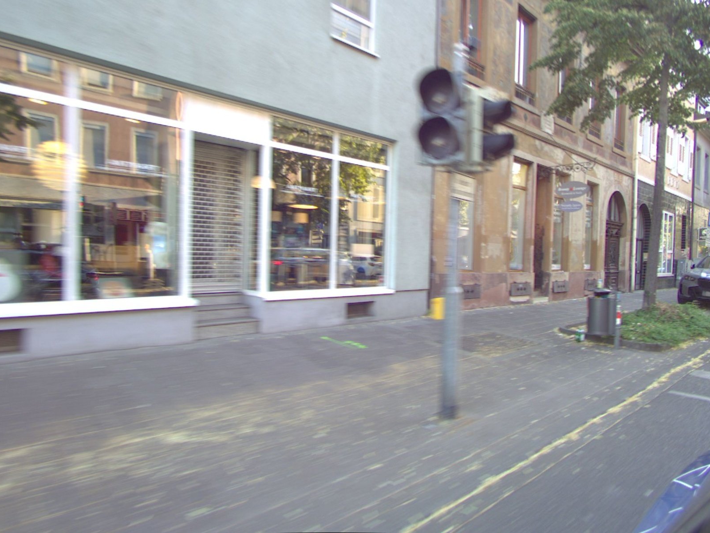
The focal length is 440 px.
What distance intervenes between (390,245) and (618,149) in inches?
497

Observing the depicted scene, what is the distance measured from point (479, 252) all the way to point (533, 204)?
287 centimetres

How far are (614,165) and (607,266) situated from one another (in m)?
3.56

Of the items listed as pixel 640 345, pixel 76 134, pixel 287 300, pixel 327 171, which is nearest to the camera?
pixel 76 134

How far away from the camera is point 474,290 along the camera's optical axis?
10514mm

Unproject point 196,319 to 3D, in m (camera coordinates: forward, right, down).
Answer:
(6.14, -2.25, 0.72)

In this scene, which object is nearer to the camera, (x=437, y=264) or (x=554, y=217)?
(x=437, y=264)

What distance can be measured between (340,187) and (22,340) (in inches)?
222

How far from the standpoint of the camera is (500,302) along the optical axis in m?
11.3

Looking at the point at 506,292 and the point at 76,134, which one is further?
the point at 506,292

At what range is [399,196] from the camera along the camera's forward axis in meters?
8.41

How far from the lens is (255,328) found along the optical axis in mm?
6526

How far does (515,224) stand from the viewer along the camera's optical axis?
12761 mm

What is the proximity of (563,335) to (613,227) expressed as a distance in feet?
37.5

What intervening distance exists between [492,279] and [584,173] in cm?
620

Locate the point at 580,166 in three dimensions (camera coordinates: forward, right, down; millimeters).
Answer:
(14233, 7079, -3028)

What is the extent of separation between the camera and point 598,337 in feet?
25.7

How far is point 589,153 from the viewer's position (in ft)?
47.8

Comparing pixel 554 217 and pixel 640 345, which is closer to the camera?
pixel 640 345

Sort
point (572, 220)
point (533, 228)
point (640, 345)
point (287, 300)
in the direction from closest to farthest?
point (287, 300) → point (640, 345) → point (533, 228) → point (572, 220)

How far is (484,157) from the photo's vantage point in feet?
12.6

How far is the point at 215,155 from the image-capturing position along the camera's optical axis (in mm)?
6650

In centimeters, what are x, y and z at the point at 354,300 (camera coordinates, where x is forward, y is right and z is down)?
(774, -2, 57)
